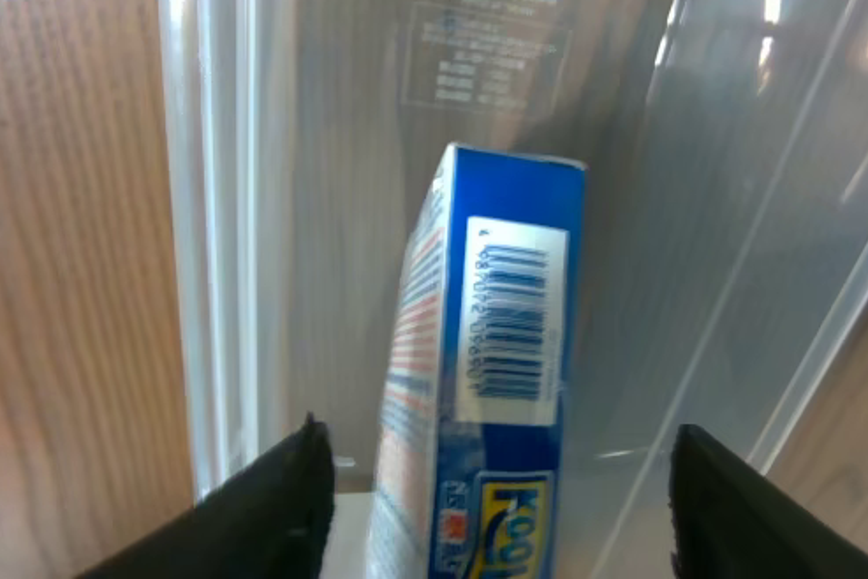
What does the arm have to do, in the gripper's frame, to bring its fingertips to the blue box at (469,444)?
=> left: 0.5 cm, then up: 0.6 cm, then back: 0.1 cm
